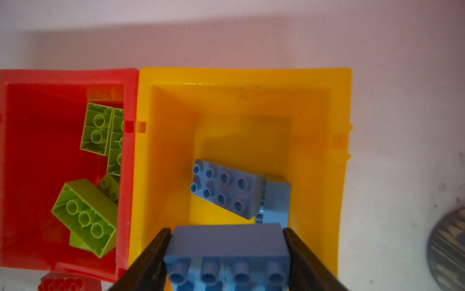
Operator: If a wiper moved leftward across the whole photo, which would it pass later, the green brick at column 113, row 168 or the stud-up blue lego at column 217, row 258?
Robot: the green brick
Operator: If this image were split down the middle into two tiles, which tile would hold the green brick at column 113, row 168, right or left?
Robot: left
Operator: If you extend the line from the lime green lego at column 84, row 210 through the stud-up blue lego at column 217, row 258 beyond the stud-up blue lego at column 217, row 258, does it keep heading right or left horizontally?
Robot: right
Operator: Suppose a cable pulls the stud-up blue lego at column 217, row 258 and the green brick at column 113, row 168 toward the lens at the same speed. Does the green brick at column 113, row 168 arrive first?
Robot: no
Operator: If a sonar at the camera pinged, whose echo would come back first, the stud-up blue lego at column 217, row 258 or the green brick at column 113, row 168?
Robot: the stud-up blue lego
